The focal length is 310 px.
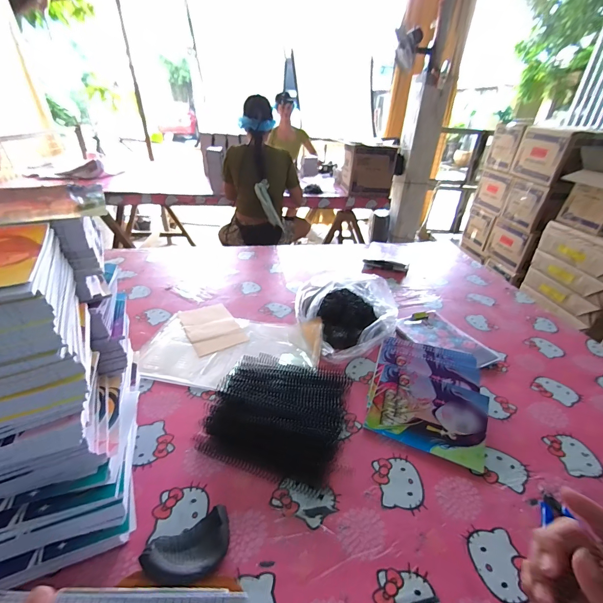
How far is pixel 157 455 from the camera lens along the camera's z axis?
1.616 ft

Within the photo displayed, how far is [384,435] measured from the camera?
528mm

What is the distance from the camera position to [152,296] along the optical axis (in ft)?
2.999

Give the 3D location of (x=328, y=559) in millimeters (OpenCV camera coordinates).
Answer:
(35, 330, 377)

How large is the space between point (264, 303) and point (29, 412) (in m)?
0.638

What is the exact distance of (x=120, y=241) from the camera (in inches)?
87.74

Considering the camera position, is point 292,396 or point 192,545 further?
point 292,396

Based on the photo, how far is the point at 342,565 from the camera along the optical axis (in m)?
0.370

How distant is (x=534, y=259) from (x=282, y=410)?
2260mm

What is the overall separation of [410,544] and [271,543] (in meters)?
0.183

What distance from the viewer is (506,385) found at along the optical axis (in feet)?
2.115

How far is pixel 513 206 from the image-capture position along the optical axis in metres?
2.248

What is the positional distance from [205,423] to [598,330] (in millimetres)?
1999

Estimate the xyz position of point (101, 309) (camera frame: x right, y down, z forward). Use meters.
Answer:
(-0.273, 0.013, 0.434)

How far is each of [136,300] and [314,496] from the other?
2.335ft

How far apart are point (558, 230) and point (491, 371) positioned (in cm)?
177.2

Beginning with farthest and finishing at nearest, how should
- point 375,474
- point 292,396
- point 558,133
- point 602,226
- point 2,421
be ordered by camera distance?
1. point 558,133
2. point 602,226
3. point 292,396
4. point 375,474
5. point 2,421

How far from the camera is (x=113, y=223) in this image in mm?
2111

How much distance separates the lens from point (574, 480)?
0.465 m

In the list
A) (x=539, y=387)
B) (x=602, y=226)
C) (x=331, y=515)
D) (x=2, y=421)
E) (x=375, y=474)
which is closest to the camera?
(x=2, y=421)

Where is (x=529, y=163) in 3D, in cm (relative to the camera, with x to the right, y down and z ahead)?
(150.8, -90.3, 209.8)

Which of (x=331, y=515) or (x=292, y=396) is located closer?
(x=331, y=515)

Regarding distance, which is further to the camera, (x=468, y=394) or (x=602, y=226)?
(x=602, y=226)
